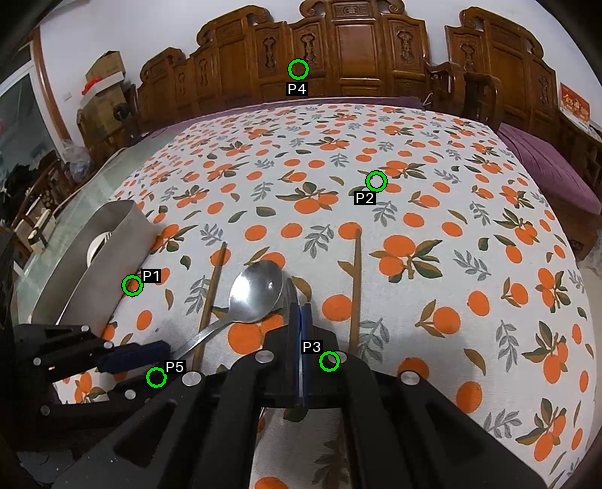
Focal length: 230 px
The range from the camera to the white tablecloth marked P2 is 24.0 centimetres.
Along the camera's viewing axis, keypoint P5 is 11.0 centimetres out.
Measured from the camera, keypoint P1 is 20.1 centimetres away.
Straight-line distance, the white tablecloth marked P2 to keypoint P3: 21.6 centimetres.
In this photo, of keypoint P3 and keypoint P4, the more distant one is keypoint P4.
